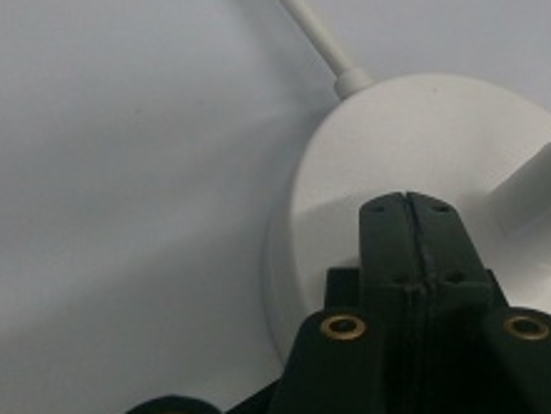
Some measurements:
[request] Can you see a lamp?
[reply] yes
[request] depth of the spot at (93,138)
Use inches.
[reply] The spot at (93,138) sits about 5.6 inches away.
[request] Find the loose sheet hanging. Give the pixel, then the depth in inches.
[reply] This photo doesn't show any loose sheet hanging.
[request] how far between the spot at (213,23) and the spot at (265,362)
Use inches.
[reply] Approximately 4.0 inches.
